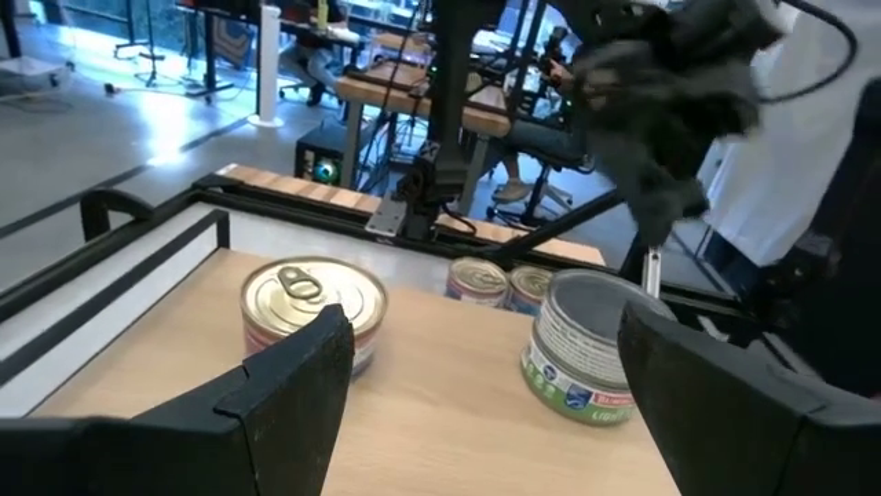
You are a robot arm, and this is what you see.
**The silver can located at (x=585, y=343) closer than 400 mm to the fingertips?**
Yes.

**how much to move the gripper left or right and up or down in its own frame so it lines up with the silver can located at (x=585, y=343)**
Right 71 mm, down 82 mm.

